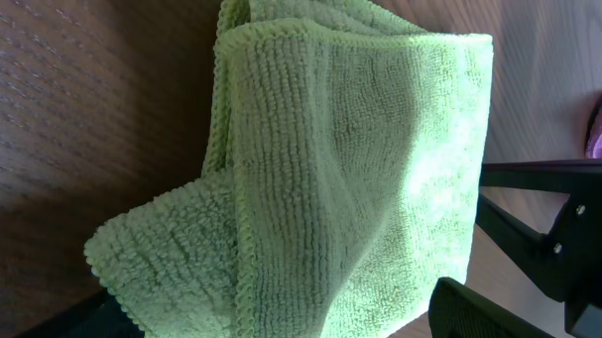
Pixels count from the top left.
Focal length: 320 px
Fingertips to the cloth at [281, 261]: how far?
1.2 cm
